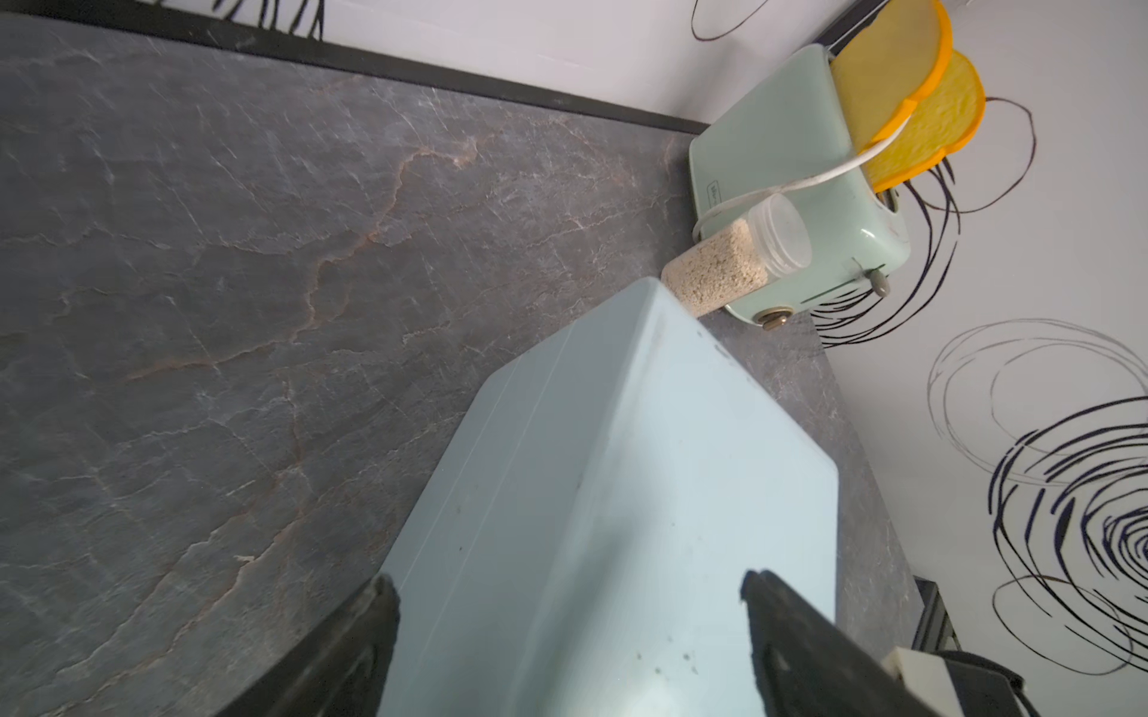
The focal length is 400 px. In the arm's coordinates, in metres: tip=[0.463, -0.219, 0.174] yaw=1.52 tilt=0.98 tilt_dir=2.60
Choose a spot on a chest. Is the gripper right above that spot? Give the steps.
Chest: pixel (622, 496)
Going straight down, the gripper lands at: (569, 588)
Gap right in the picture ≈ 0.017 m
Gap up in the picture ≈ 0.020 m
Picture right, in the arm's axes = (cos(yaw), sin(yaw)) = (cos(1.52), sin(1.52)) = (0.051, 0.999)
Picture up, in the arm's axes = (-sin(yaw), cos(yaw)) = (-0.999, 0.051)
Move = gap right · picture right + gap up · picture up = 0.017 · (0.051, 0.999) + 0.020 · (-0.999, 0.051) = (-0.019, 0.018) m
Target = tip + move = (0.463, -0.219) + (-0.019, 0.018) = (0.444, -0.201) m
Length of the move = √((-0.019)² + 0.018²) = 0.026 m
Lined up (within 0.02 m)? 0.026 ≥ 0.02, so no
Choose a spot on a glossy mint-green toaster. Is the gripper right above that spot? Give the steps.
Glossy mint-green toaster: pixel (788, 155)
Going straight down, the gripper lands at: (569, 588)
Gap right in the picture ≈ 0.277 m
Gap up in the picture ≈ 0.316 m
Picture right, in the arm's axes = (cos(yaw), sin(yaw)) = (cos(1.52), sin(1.52)) = (0.051, 0.999)
Picture up, in the arm's axes = (-sin(yaw), cos(yaw)) = (-0.999, 0.051)
Move = gap right · picture right + gap up · picture up = 0.277 · (0.051, 0.999) + 0.316 · (-0.999, 0.051) = (-0.302, 0.293) m
Target = tip + move = (0.463, -0.219) + (-0.302, 0.293) = (0.161, 0.074) m
Length of the move = √((-0.302)² + 0.293²) = 0.421 m
Lined up (within 0.02 m)? 0.421 ≥ 0.02, so no
